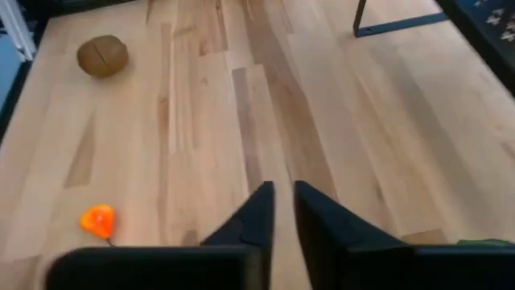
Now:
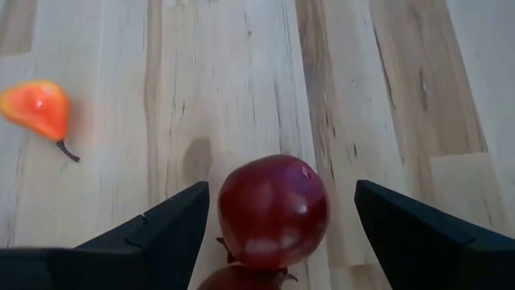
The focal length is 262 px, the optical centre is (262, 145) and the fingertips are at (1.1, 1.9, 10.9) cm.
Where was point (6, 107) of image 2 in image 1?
[84, 222]
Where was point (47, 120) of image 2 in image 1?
[103, 227]
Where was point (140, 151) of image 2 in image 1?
[155, 241]
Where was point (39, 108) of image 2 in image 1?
[99, 221]
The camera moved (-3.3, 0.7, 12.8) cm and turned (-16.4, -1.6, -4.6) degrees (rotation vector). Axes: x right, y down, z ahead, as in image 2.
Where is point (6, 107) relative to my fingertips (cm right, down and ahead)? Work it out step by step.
In image 1: (84, 222)
Lens distortion: small
Without the rotation = (84, 222) rotated by (16.4, 1.6, 4.6) degrees = (98, 131)
Parallax in x = 98 - 6 = 92 px
Pixels from centre = 98 - 262 = -164 px
Depth = (focal length × move right - pixels from centre × move ahead) / parallax = (262 × (-3.3) - (-164) × 12.8) / 92 = (-864.6 - (-2099.2)) / 92 = 1234.6 / 92 = 13.4 cm
Right of the camera ≈ -13.3 cm
Down from the camera ≈ -2.0 cm
Offset = (right, down, depth) - fingertips = (-13.3, -2.0, 13.4) - (1.1, 1.9, 10.9) = (-14.4, -3.9, 2.5) cm
Between the fingers? no
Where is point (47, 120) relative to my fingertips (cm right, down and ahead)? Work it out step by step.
In image 1: (103, 227)
Lens distortion: small
Without the rotation = (103, 227) rotated by (16.4, 1.6, 4.6) degrees = (116, 137)
Parallax in x = 116 - 47 = 69 px
Pixels from centre = 116 - 262 = -146 px
Depth = (focal length × move right - pixels from centre × move ahead) / parallax = (262 × (-3.3) - (-146) × 12.8) / 69 = (-864.6 - (-1868.8)) / 69 = 1004.2 / 69 = 14.6 cm
Right of the camera ≈ -12.2 cm
Down from the camera ≈ -1.4 cm
Offset = (right, down, depth) - fingertips = (-12.2, -1.4, 14.6) - (1.1, 1.9, 10.9) = (-13.3, -3.3, 3.7) cm
Between the fingers? no
